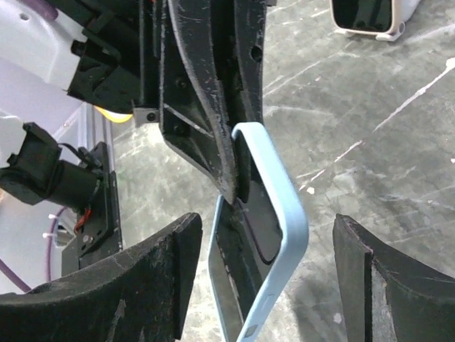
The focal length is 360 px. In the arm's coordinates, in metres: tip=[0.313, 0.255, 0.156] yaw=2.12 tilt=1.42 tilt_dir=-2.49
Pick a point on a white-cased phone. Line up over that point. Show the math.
White-cased phone: at (376, 2)
Going straight down, the gripper lands at: (270, 223)
Gap right in the picture: about 0.039 m
Gap up in the picture: about 0.239 m
Picture right, in the arm's axes = (cos(yaw), sin(yaw)) = (cos(2.12), sin(2.12)) = (-0.522, 0.853)
Picture up, in the arm's axes = (-sin(yaw), cos(yaw)) = (-0.853, -0.522)
Move = gap right * picture right + gap up * picture up = 0.039 * (-0.522, 0.853) + 0.239 * (-0.853, -0.522) = (-0.224, -0.091) m
New position = tip + move = (0.313, 0.255) + (-0.224, -0.091) = (0.089, 0.164) m
Length of the move = sqrt((-0.224)^2 + (-0.091)^2) = 0.242 m
Lined up to begin with (within 0.02 m)? 0.242 >= 0.02, so no
